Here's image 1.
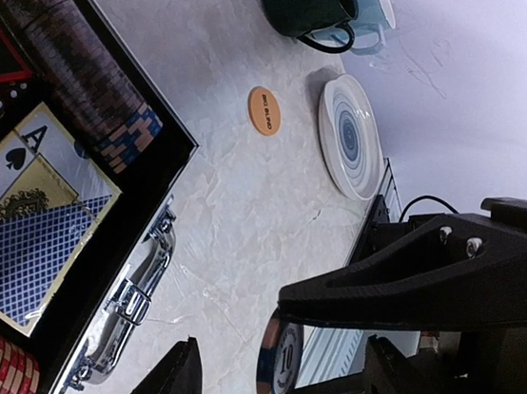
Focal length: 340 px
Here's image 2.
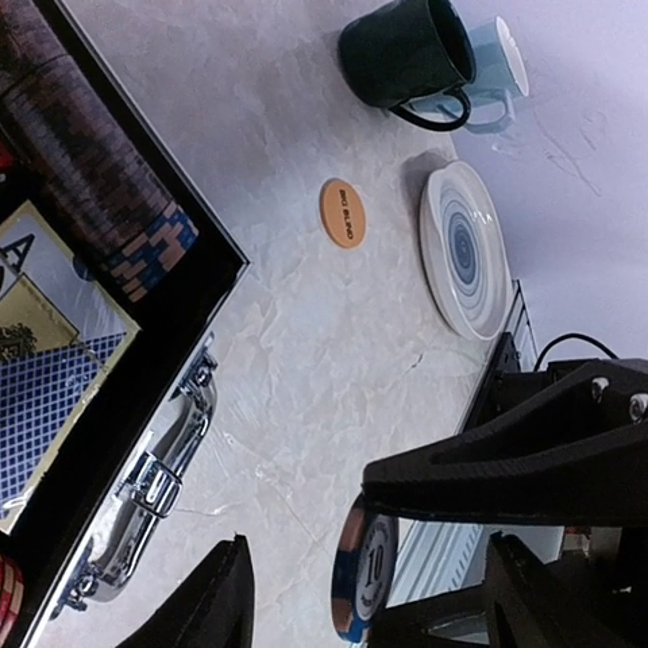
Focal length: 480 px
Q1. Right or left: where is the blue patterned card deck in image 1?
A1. Left.

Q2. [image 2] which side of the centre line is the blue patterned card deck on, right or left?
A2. Left.

